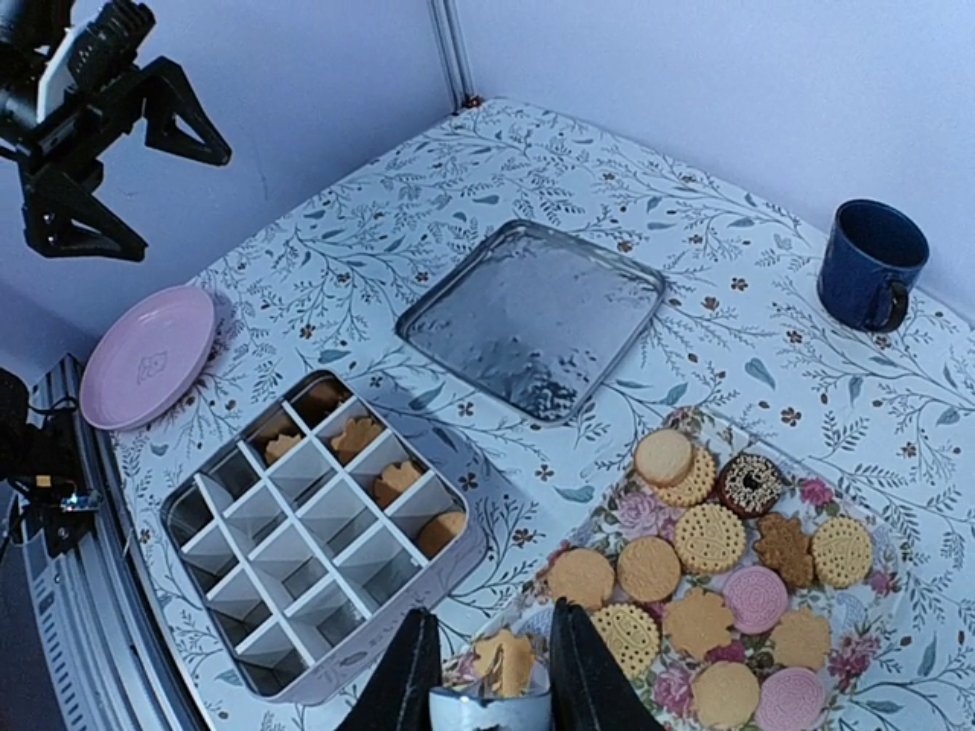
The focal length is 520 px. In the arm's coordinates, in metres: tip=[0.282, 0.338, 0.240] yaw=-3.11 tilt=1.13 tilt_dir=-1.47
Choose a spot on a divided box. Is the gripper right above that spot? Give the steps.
Divided box: pixel (306, 605)
Going straight down, the gripper lands at: (562, 687)
Error right in the image ≈ -0.148 m
Error up in the image ≈ 0.046 m
Image right, in the arm's axes = (cos(yaw), sin(yaw)) = (cos(-3.11), sin(-3.11)) = (-1.000, -0.032)
Image up, in the arm's axes = (-sin(yaw), cos(yaw)) = (0.032, -1.000)
Move = error right · image right + error up · image up = -0.148 · (-1.000, -0.032) + 0.046 · (0.032, -1.000) = (0.149, -0.041) m
New position = tip + move = (0.282, 0.338) + (0.149, -0.041) = (0.431, 0.297) m
Distance to move = √(0.149² + (-0.041)²) = 0.155 m
Lined up (within 0.02 m)? 0.155 ≥ 0.02, so no
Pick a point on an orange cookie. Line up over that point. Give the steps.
Orange cookie: pixel (648, 567)
Going straight down, the gripper lands at: (562, 687)
Error right in the image ≈ 0.058 m
Error up in the image ≈ 0.068 m
Image right, in the arm's axes = (cos(yaw), sin(yaw)) = (cos(-3.11), sin(-3.11)) = (-1.000, -0.032)
Image up, in the arm's axes = (-sin(yaw), cos(yaw)) = (0.032, -1.000)
Move = error right · image right + error up · image up = 0.058 · (-1.000, -0.032) + 0.068 · (0.032, -1.000) = (-0.056, -0.070) m
New position = tip + move = (0.282, 0.338) + (-0.056, -0.070) = (0.226, 0.268) m
Distance to move = √((-0.056)² + (-0.070)²) = 0.090 m
Lined up before moving (within 0.02 m)? 0.090 ≥ 0.02, so no
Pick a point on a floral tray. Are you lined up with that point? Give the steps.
Floral tray: pixel (861, 612)
Going straight down, the gripper lands at: (562, 687)
Error right in the image ≈ 0.199 m
Error up in the image ≈ 0.009 m
Image right, in the arm's axes = (cos(yaw), sin(yaw)) = (cos(-3.11), sin(-3.11)) = (-1.000, -0.032)
Image up, in the arm's axes = (-sin(yaw), cos(yaw)) = (0.032, -1.000)
Move = error right · image right + error up · image up = 0.199 · (-1.000, -0.032) + 0.009 · (0.032, -1.000) = (-0.199, -0.015) m
New position = tip + move = (0.282, 0.338) + (-0.199, -0.015) = (0.083, 0.323) m
Distance to move = √((-0.199)² + (-0.015)²) = 0.200 m
Lined up (within 0.02 m)? 0.200 ≥ 0.02, so no
